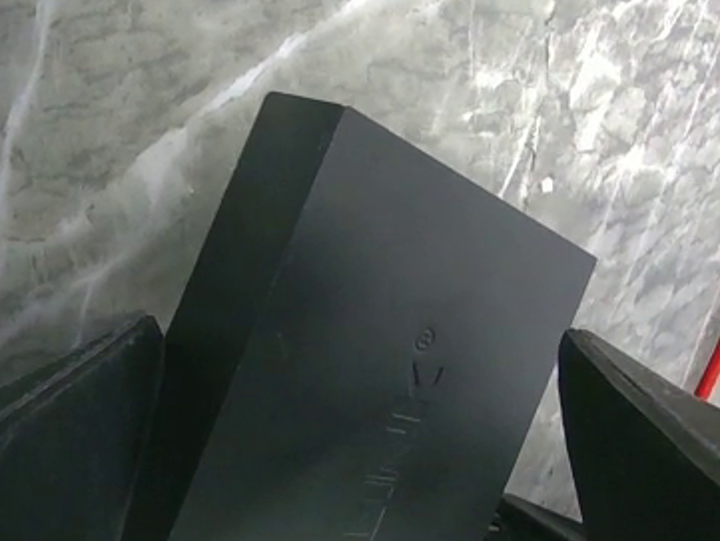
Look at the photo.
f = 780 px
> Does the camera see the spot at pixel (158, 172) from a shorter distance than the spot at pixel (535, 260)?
yes
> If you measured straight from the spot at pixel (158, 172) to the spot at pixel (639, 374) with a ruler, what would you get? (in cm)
~9.2 cm
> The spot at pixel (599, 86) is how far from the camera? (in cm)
I'd say 23.0 cm.
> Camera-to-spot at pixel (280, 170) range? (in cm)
The depth is 14.5 cm.
